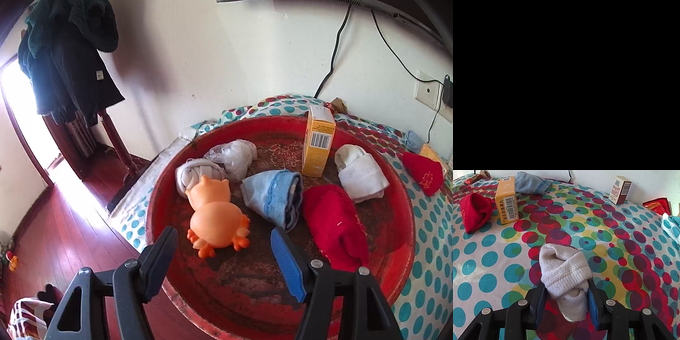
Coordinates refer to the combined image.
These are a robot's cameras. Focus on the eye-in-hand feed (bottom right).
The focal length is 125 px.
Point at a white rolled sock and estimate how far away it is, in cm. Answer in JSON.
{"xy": [565, 271], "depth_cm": 9.6}
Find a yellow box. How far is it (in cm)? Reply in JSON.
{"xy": [506, 202], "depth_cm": 15.5}
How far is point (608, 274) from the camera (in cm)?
14.1
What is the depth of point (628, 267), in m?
0.150
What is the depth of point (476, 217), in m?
0.141
